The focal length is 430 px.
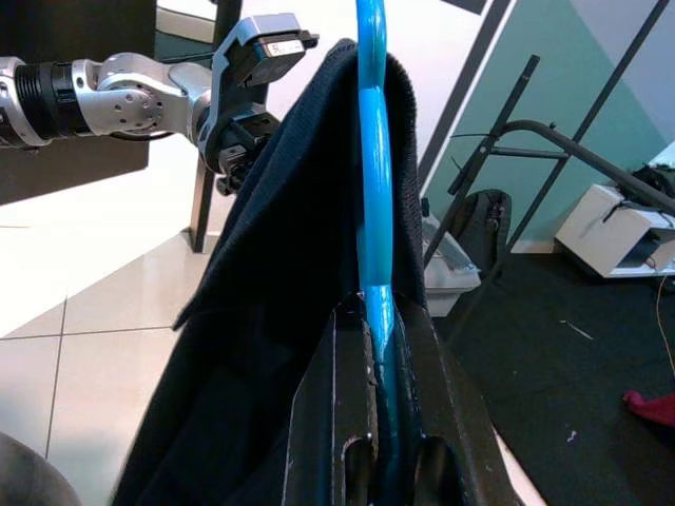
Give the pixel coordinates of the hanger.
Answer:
(371,211)

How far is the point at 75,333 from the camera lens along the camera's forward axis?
1.000 meters

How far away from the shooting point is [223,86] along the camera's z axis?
0.306 metres

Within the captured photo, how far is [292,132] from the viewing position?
0.113 m

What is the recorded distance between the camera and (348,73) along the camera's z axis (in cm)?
9.9

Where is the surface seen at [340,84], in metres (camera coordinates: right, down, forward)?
(0.001, -0.038, 0.100)

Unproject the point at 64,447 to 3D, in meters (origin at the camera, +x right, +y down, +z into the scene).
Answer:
(-0.578, 0.424, 0.914)

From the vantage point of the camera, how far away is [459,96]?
111.1 cm

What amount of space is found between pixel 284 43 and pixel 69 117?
180 mm

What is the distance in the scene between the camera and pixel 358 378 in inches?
2.80

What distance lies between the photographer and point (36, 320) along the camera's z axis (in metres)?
0.996

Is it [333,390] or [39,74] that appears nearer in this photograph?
[333,390]

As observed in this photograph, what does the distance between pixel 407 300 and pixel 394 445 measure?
0.031 metres

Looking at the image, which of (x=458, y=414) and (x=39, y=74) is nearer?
(x=458, y=414)

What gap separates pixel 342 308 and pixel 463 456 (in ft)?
0.120

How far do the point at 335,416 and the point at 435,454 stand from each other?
0.051 ft

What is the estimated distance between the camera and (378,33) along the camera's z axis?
0.285 feet

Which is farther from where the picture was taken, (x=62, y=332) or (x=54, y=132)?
(x=62, y=332)
